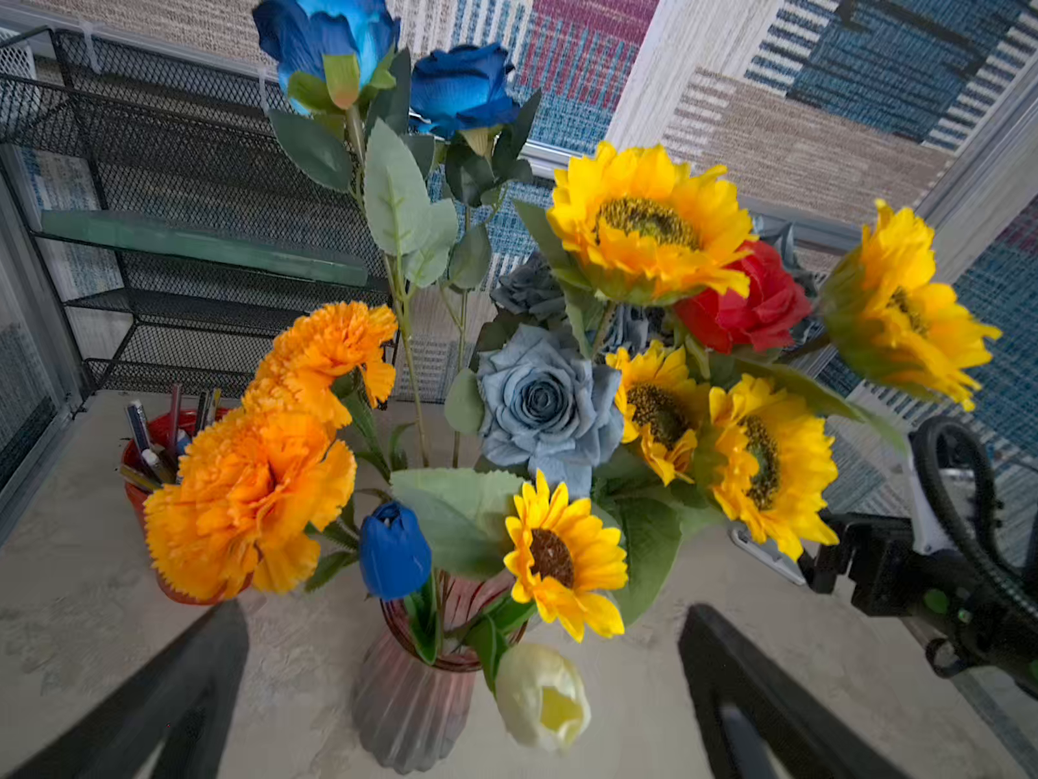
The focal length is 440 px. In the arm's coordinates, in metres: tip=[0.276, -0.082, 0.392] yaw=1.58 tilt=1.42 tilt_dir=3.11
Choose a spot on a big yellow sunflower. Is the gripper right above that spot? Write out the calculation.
Big yellow sunflower: pixel (646, 247)
Going straight down, the gripper lands: below the image
Offset right in the image ≈ 0.056 m
Offset up in the image ≈ 0.117 m
Image right, in the arm's axes = (cos(yaw), sin(yaw)) = (cos(1.58), sin(1.58)) = (-0.009, 1.000)
Image up, in the arm's axes = (-sin(yaw), cos(yaw)) = (-1.000, -0.009)
Move = offset right · image right + offset up · image up = 0.056 · (-0.009, 1.000) + 0.117 · (-1.000, -0.009) = (-0.118, 0.055) m
Goal = tip + move = (0.276, -0.082) + (-0.118, 0.055) = (0.158, -0.027) m
Length of the move = √((-0.118)² + 0.055²) = 0.130 m
Lined up (within 0.02 m)? 0.130 ≥ 0.02, so no
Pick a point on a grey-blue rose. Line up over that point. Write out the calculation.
Grey-blue rose: pixel (551, 426)
Going straight down, the gripper lands: below the image
Offset right in the image ≈ 0.056 m
Offset up in the image ≈ 0.133 m
Image right, in the arm's axes = (cos(yaw), sin(yaw)) = (cos(1.58), sin(1.58)) = (-0.009, 1.000)
Image up, in the arm's axes = (-sin(yaw), cos(yaw)) = (-1.000, -0.009)
Move = offset right · image right + offset up · image up = 0.056 · (-0.009, 1.000) + 0.133 · (-1.000, -0.009) = (-0.134, 0.055) m
Goal = tip + move = (0.276, -0.082) + (-0.134, 0.055) = (0.142, -0.027) m
Length of the move = √((-0.134)² + 0.055²) = 0.145 m
Lined up before moving (within 0.02 m)? 0.145 ≥ 0.02, so no
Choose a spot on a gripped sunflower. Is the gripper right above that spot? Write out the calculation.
Gripped sunflower: pixel (754, 482)
Going straight down, the gripper lands: below the image
Offset right in the image ≈ 0.165 m
Offset up in the image ≈ 0.109 m
Image right, in the arm's axes = (cos(yaw), sin(yaw)) = (cos(1.58), sin(1.58)) = (-0.009, 1.000)
Image up, in the arm's axes = (-sin(yaw), cos(yaw)) = (-1.000, -0.009)
Move = offset right · image right + offset up · image up = 0.165 · (-0.009, 1.000) + 0.109 · (-1.000, -0.009) = (-0.110, 0.164) m
Goal = tip + move = (0.276, -0.082) + (-0.110, 0.164) = (0.166, 0.082) m
Length of the move = √((-0.110)² + 0.164²) = 0.197 m
Lined up (within 0.02 m)? 0.197 ≥ 0.02, so no
